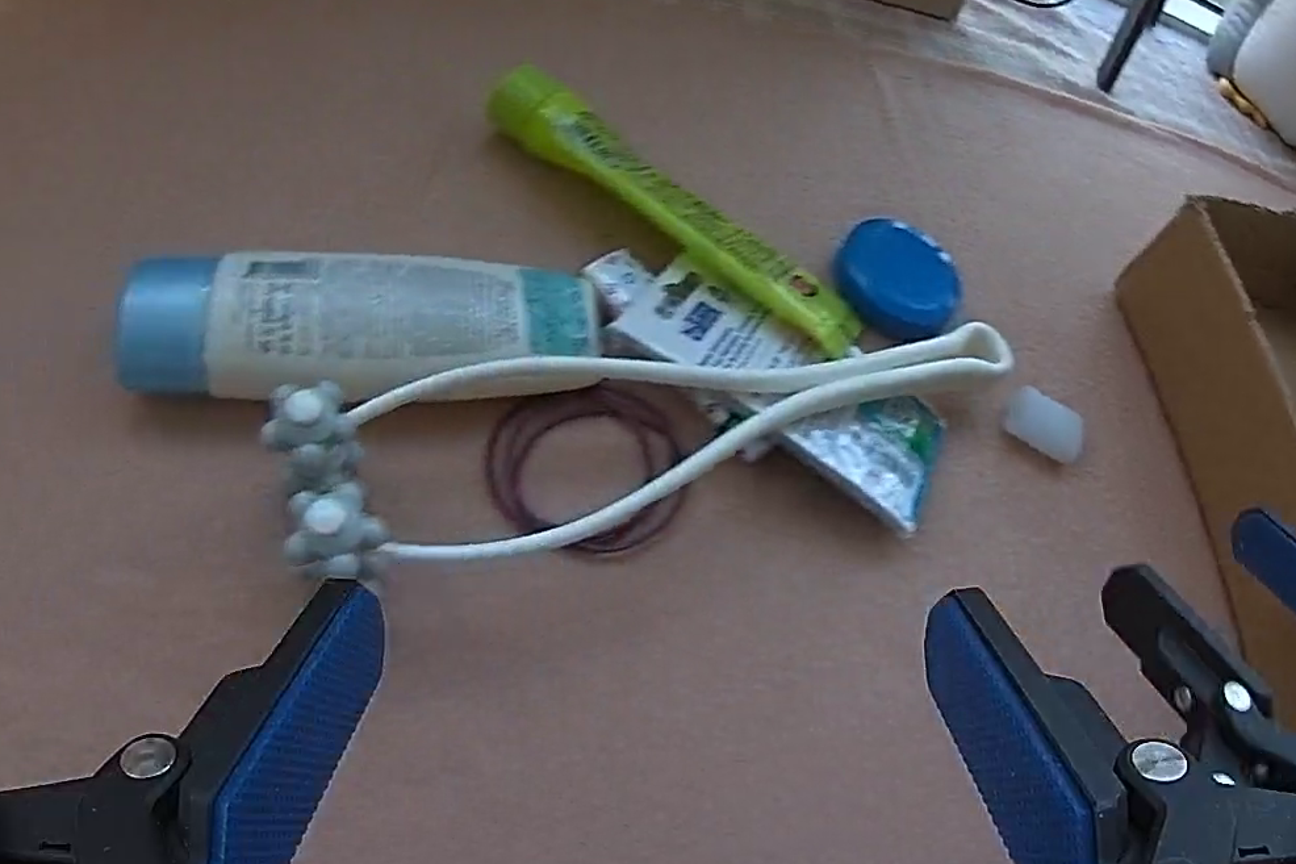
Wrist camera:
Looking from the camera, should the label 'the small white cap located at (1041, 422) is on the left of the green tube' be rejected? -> yes
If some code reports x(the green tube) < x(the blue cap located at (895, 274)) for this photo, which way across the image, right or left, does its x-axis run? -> right
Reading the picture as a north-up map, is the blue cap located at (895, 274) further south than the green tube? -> yes
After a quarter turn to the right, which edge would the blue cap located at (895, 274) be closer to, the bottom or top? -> bottom
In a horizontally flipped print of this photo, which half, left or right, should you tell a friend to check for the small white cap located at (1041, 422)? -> left
